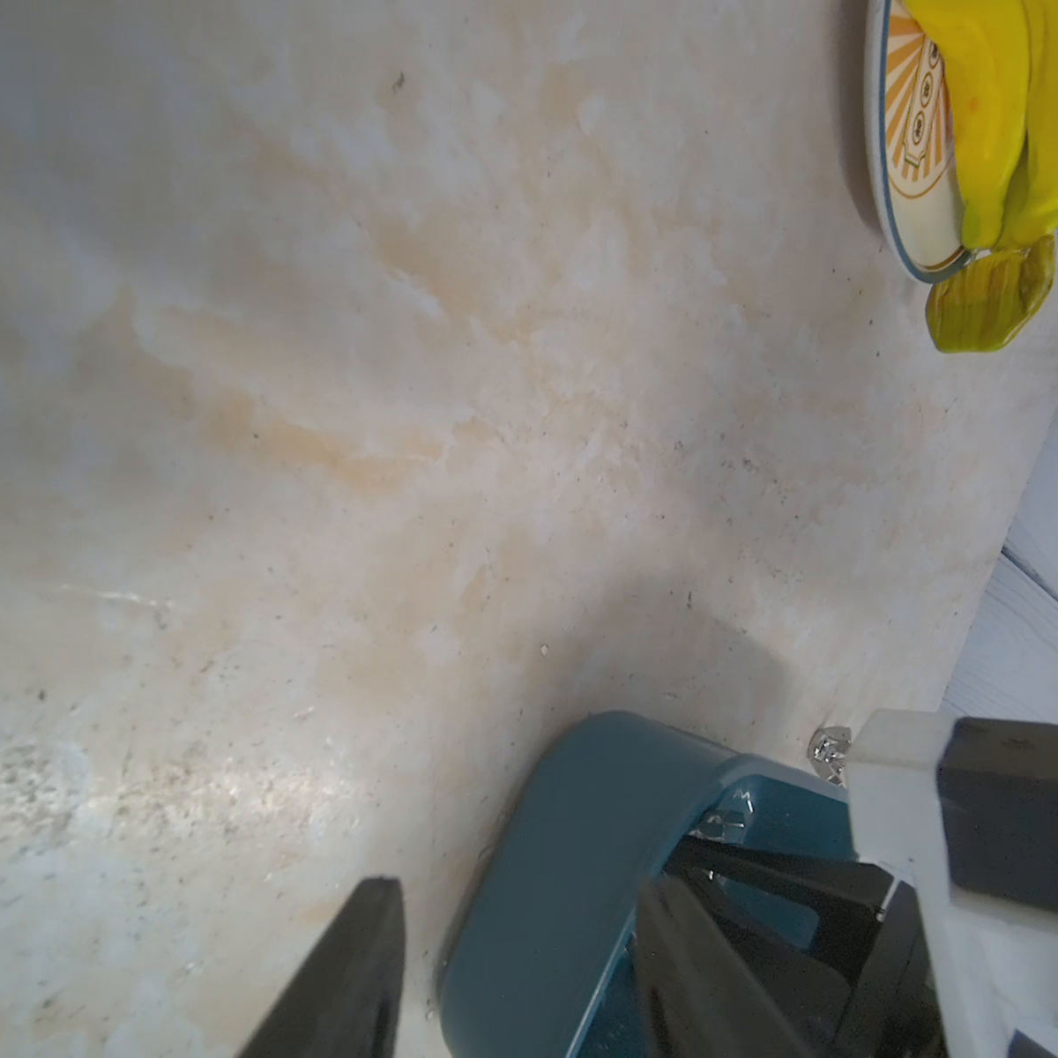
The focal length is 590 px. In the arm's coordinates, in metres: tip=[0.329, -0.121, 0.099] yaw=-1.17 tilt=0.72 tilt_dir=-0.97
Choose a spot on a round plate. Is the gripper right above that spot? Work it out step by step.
Round plate: at (909, 115)
Going straight down, the gripper lands at: (288, 670)
Error right in the image ≈ 0.295 m
Error up in the image ≈ 0.164 m
Image right, in the arm's axes = (cos(yaw), sin(yaw)) = (cos(-1.17), sin(-1.17)) = (0.390, -0.921)
Image up, in the arm's axes = (-sin(yaw), cos(yaw)) = (0.921, 0.390)
Move = error right · image right + error up · image up = 0.295 · (0.390, -0.921) + 0.164 · (0.921, 0.390) = (0.266, -0.208) m
New position = tip + move = (0.329, -0.121) + (0.266, -0.208) = (0.595, -0.329) m
Distance to move = √(0.266² + (-0.208)²) = 0.338 m
Lined up (within 0.02 m)? 0.338 ≥ 0.02, so no
